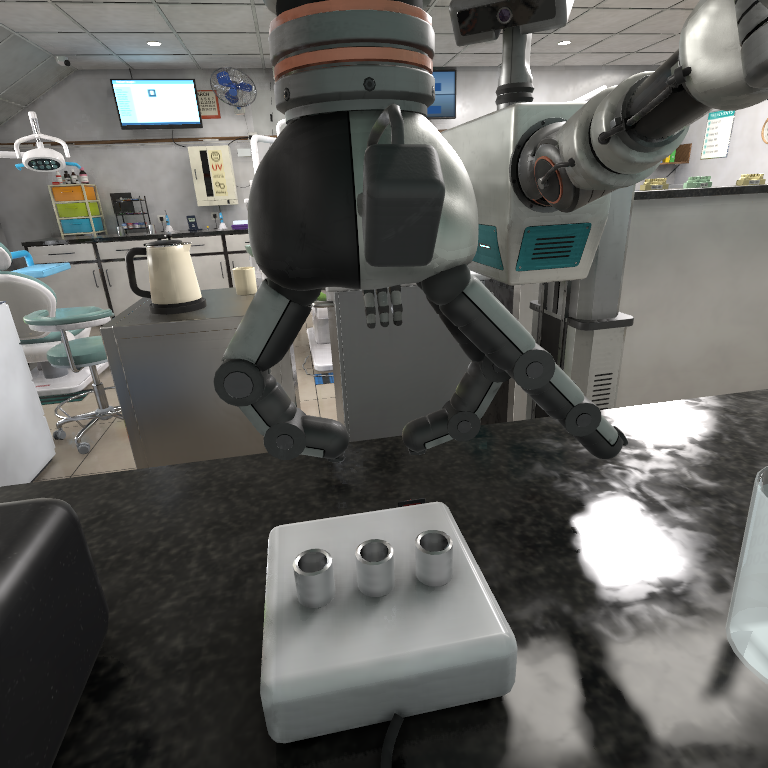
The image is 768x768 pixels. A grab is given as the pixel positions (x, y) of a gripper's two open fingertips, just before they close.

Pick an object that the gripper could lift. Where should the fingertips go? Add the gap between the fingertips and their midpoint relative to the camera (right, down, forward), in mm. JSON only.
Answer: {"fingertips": [[292, 609], [337, 566]], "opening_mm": 44, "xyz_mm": [-44, 132, 317]}

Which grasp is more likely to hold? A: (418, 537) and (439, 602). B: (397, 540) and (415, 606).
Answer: A

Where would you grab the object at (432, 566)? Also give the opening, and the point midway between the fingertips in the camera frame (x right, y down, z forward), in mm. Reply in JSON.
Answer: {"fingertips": [[403, 554], [467, 561]], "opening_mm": 45, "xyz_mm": [35, 120, 337]}

